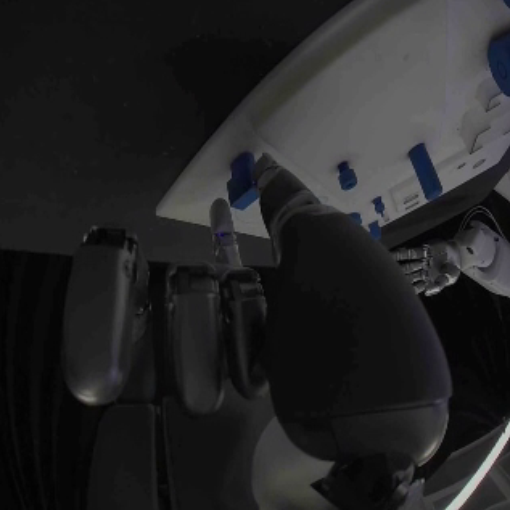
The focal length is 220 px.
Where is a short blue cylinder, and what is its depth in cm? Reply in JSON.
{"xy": [419, 155], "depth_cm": 14.9}
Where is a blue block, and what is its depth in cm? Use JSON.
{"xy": [242, 190], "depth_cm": 13.1}
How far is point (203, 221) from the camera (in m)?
0.201
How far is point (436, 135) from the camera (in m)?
0.146
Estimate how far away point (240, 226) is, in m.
0.232
